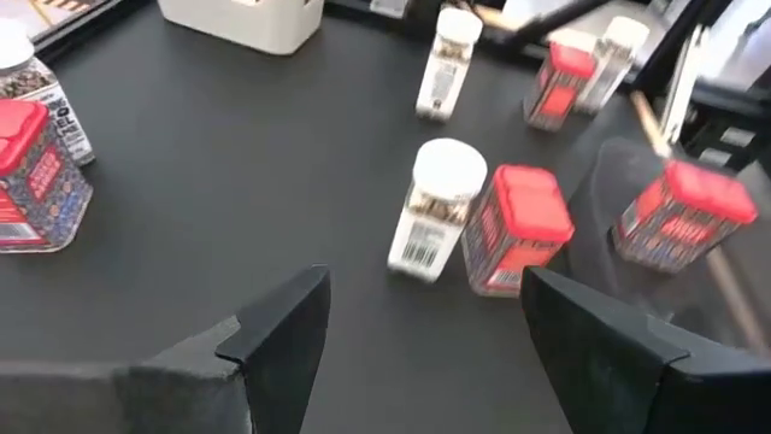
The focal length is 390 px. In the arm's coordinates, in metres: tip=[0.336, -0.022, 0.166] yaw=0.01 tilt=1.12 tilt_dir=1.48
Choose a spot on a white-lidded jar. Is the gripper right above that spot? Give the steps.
White-lidded jar: at (451, 166)
Where the gripper would land: below the image
Gap right in the image ≈ 0.040 m
Gap up in the image ≈ 0.131 m
Image right, in the arm's axes = (cos(yaw), sin(yaw)) = (cos(0.01), sin(0.01)) = (1.000, 0.010)
Image up, in the arm's axes = (-sin(yaw), cos(yaw)) = (-0.010, 1.000)
Move = gap right * image right + gap up * image up = 0.040 * (1.000, 0.010) + 0.131 * (-0.010, 1.000) = (0.039, 0.131) m
New position = tip + move = (0.336, -0.022) + (0.039, 0.131) = (0.375, 0.109) m
Distance to move = sqrt(0.039^2 + 0.131^2) = 0.137 m
Lined up (within 0.02 m)? 0.137 >= 0.02, so no
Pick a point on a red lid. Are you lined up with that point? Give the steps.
Red lid: at (531, 200)
Where the gripper would land: below the image
Gap right in the image ≈ 0.108 m
Gap up in the image ≈ 0.137 m
Image right, in the arm's axes = (cos(yaw), sin(yaw)) = (cos(0.01), sin(0.01)) = (1.000, 0.010)
Image up, in the arm's axes = (-sin(yaw), cos(yaw)) = (-0.010, 1.000)
Move = gap right * image right + gap up * image up = 0.108 * (1.000, 0.010) + 0.137 * (-0.010, 1.000) = (0.107, 0.138) m
New position = tip + move = (0.336, -0.022) + (0.107, 0.138) = (0.443, 0.116) m
Distance to move = sqrt(0.107^2 + 0.138^2) = 0.175 m
Lined up (within 0.02 m)? 0.175 >= 0.02, so no
